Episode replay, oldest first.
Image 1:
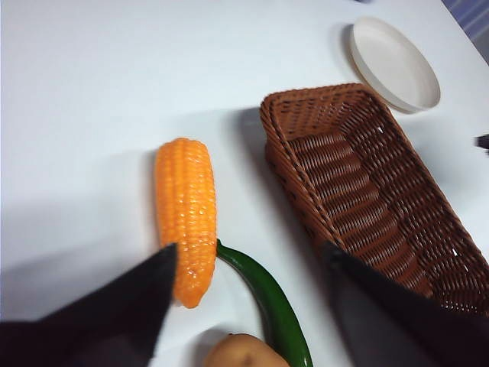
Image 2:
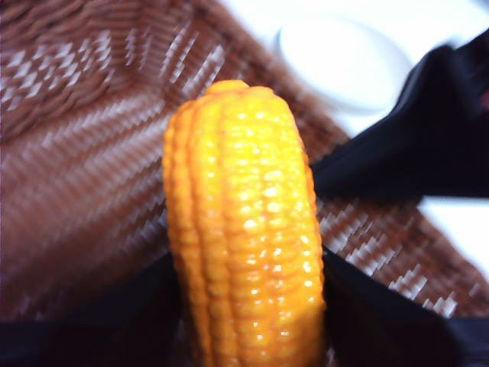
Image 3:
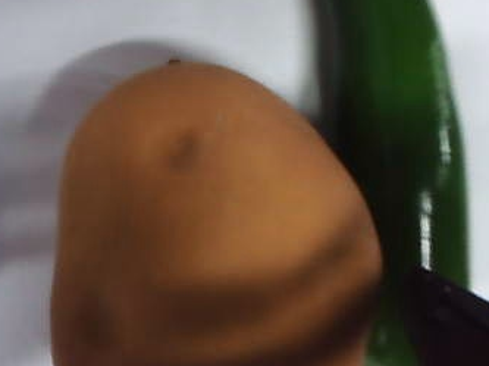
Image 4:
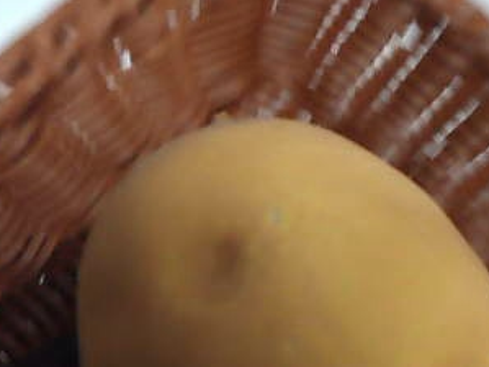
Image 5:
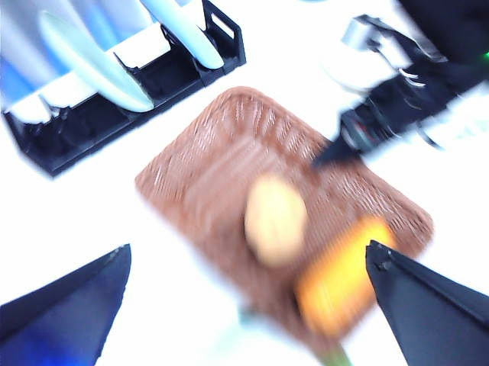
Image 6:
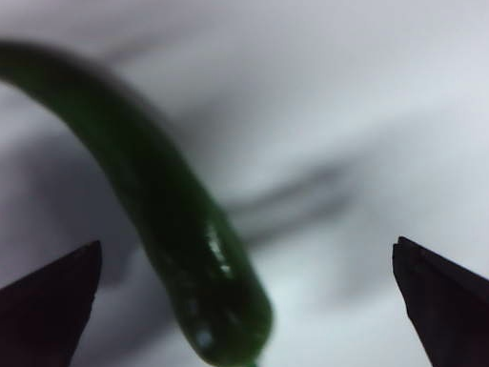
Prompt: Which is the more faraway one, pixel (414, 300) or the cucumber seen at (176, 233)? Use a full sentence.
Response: Given pixel (414, 300) and the cucumber seen at (176, 233), the farther one from the lens is the cucumber seen at (176, 233).

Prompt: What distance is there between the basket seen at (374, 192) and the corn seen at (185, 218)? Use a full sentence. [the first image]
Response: Taking depth into account, the basket seen at (374, 192) and the corn seen at (185, 218) are 255mm apart.

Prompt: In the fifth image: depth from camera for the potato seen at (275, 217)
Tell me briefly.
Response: The potato seen at (275, 217) sits 412mm from the camera.

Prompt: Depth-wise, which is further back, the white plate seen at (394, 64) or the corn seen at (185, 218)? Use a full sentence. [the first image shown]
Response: When the white plate seen at (394, 64) and the corn seen at (185, 218) are compared by camera distance, the farther is the white plate.

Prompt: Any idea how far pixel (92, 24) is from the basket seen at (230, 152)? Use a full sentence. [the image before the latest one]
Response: The actual distance between pixel (92, 24) and the basket seen at (230, 152) is close to 392mm.

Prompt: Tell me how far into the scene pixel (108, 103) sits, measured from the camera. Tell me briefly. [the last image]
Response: The range from the camera to pixel (108, 103) is 157mm.

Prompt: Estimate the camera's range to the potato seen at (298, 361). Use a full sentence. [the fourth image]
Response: The z-distance from the camera to the potato seen at (298, 361) is 80mm.

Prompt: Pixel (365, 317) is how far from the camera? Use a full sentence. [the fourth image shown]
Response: From where the picture was taken, pixel (365, 317) is about 83mm away.

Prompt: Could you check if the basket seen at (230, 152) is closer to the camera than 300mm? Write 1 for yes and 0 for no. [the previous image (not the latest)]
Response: 0

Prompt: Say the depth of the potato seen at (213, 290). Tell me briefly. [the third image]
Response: The depth of the potato seen at (213, 290) is 115mm.

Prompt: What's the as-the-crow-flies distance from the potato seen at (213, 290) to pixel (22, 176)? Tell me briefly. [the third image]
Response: The potato seen at (213, 290) and pixel (22, 176) are 75mm apart.

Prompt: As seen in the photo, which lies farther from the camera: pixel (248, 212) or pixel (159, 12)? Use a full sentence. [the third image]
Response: When pixel (248, 212) and pixel (159, 12) are compared by camera distance, the farther is pixel (159, 12).

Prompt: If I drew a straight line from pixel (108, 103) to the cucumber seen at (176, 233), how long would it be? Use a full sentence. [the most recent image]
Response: The estimated distance from the cucumber seen at (176, 233) to pixel (108, 103) is 54mm.

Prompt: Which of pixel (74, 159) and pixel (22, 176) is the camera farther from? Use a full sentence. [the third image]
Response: In terms of distance to the camera, between pixel (74, 159) and pixel (22, 176) the larger belongs to pixel (22, 176).

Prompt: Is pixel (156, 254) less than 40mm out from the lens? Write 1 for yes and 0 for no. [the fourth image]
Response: 0

